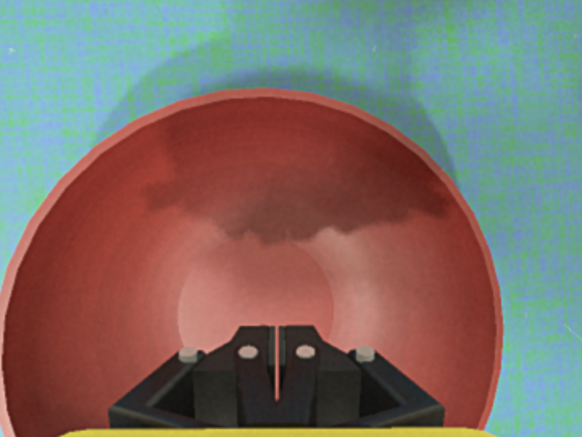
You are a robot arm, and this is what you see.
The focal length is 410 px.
Relative to the camera, the bowl at (242,250) sits at a depth of 7.2 inches.
Relative to the camera, the spot at pixel (552,102) sits at a depth of 8.5 inches.
Between the spot at pixel (371,60) and the spot at pixel (18,208), the one more in the foreground is the spot at pixel (18,208).
